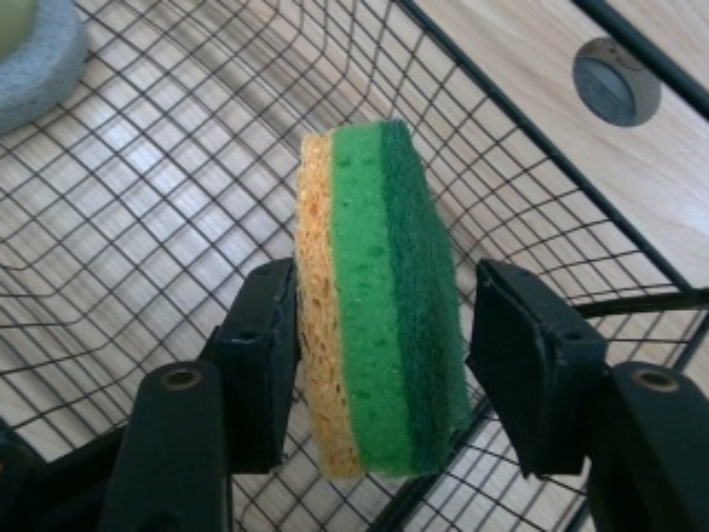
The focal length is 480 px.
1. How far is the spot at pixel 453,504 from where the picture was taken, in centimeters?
18.5 centimeters
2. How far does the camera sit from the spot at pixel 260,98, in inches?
7.9 inches
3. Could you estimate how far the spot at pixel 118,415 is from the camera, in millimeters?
169 millimeters
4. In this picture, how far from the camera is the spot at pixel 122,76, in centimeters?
19.2 centimeters
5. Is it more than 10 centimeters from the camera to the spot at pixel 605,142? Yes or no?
yes
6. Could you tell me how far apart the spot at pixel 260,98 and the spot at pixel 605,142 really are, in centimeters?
16.3 centimeters
